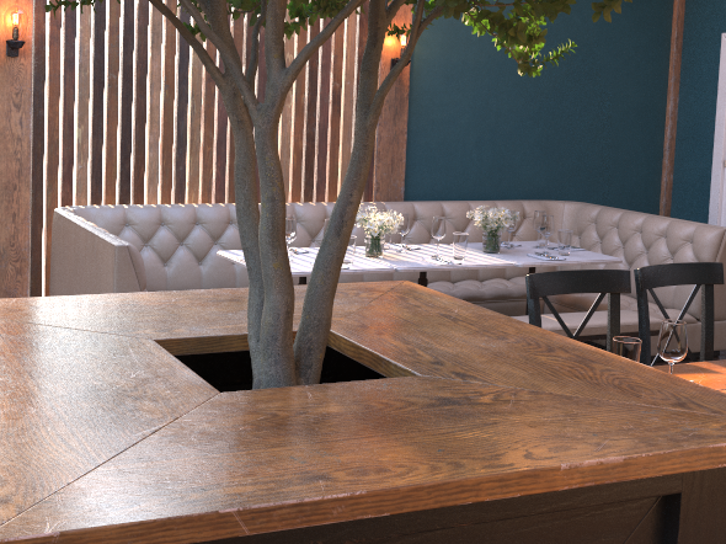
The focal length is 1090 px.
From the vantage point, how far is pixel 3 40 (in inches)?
258

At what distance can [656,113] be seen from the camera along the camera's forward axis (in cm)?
916

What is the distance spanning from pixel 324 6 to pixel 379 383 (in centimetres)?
121

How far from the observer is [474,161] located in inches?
331

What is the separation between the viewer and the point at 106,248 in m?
5.49

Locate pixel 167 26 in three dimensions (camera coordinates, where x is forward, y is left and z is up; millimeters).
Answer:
(7037, 1288, 1622)

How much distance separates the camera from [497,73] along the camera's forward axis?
8.36 meters

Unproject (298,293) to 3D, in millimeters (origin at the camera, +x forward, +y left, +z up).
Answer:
(3616, 215, -70)

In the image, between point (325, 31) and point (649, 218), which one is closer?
point (325, 31)

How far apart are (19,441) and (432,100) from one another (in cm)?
640

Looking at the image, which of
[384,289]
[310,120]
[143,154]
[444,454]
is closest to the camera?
[444,454]

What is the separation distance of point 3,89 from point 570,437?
5296 millimetres

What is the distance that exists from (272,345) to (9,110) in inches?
181

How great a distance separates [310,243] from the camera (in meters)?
7.53

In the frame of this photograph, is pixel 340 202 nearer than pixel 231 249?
Yes

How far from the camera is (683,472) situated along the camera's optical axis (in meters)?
2.25

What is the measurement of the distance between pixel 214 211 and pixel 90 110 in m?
1.05

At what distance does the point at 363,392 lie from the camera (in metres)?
2.51

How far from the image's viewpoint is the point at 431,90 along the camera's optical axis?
26.6 ft

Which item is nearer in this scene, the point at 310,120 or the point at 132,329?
the point at 132,329

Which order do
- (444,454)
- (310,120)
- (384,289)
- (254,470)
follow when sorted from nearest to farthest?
1. (254,470)
2. (444,454)
3. (384,289)
4. (310,120)

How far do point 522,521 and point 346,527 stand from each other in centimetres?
43

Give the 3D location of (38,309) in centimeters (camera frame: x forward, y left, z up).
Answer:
(317, 96, -11)
